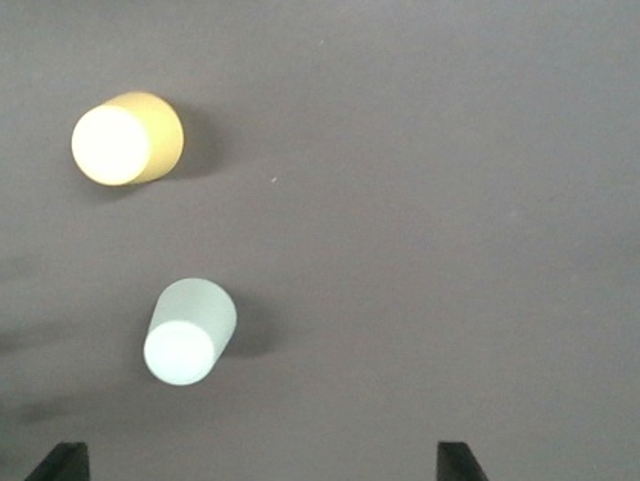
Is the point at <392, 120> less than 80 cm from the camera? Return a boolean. true
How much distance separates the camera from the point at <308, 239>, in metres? The camera is 0.537 m from the point at <308, 239>.
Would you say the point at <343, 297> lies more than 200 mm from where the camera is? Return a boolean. true
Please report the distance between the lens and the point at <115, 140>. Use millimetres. It's about 422 mm away.
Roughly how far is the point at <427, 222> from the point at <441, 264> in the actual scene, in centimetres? Somewhere around 4.2 cm.
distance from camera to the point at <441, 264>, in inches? The point at <441, 264> sits about 21.6 in away.
